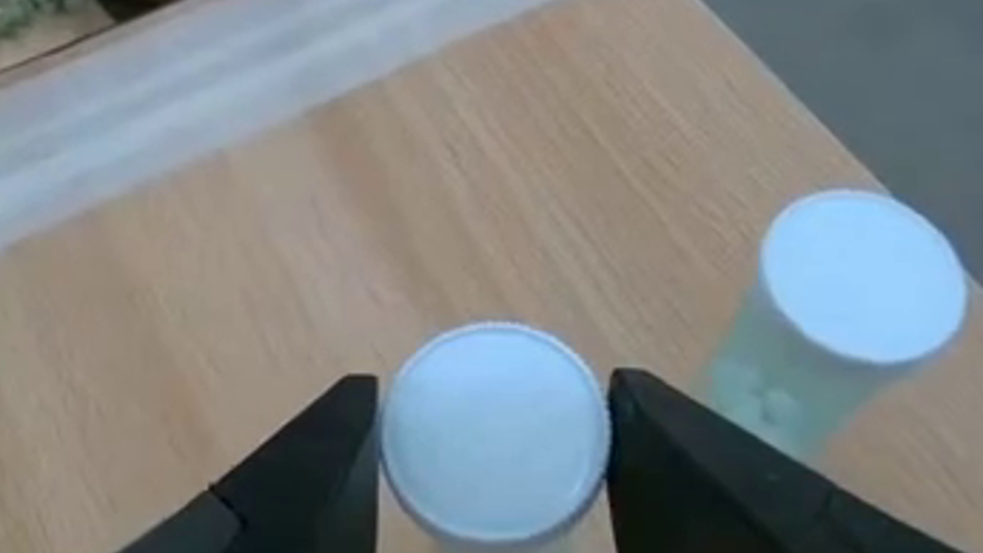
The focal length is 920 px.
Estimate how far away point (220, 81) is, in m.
0.216
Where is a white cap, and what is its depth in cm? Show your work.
Position in the image: (491, 409)
Edges: (494, 323), (494, 543)
Size in pixels = 543 - 323 = 220 px
True size ≈ 2.4 cm
Depth = focal length * true size / size in pixels = 920 * 2.4 / 220 = 10.0 cm
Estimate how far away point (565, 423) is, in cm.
10.1
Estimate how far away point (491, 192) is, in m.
0.199
